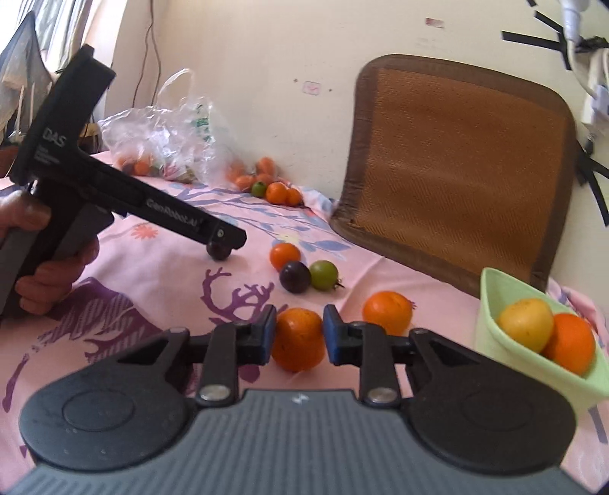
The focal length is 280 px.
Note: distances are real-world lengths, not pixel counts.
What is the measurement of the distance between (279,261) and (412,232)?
264 mm

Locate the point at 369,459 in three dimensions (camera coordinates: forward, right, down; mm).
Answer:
(38, 12, 37)

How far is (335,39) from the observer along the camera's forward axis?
1.363 feet

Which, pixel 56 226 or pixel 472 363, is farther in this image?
pixel 56 226

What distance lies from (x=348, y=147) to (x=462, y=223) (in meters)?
0.233

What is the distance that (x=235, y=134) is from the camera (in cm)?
58.0

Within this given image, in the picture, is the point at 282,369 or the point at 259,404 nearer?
the point at 259,404

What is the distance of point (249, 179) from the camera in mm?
498

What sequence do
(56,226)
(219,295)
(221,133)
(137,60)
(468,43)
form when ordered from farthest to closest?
(137,60) → (221,133) → (468,43) → (219,295) → (56,226)

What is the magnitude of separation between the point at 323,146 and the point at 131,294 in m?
0.415

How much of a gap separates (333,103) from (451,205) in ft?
0.878

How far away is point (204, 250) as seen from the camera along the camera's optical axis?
279 mm

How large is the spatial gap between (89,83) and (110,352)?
158mm

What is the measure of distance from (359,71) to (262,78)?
8.22 inches

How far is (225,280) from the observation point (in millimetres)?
244

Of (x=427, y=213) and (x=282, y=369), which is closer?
(x=282, y=369)

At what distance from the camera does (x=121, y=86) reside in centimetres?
61.5

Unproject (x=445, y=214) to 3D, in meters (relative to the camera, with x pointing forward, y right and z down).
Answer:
(0.401, 0.229, -0.049)

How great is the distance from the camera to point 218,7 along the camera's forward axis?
0.496 m

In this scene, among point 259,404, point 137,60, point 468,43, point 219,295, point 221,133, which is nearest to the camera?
point 259,404

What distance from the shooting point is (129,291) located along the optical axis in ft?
0.643

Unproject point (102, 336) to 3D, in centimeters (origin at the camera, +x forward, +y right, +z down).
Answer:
(15.0, -13.3, 6.1)

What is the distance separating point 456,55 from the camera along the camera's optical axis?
32.6cm
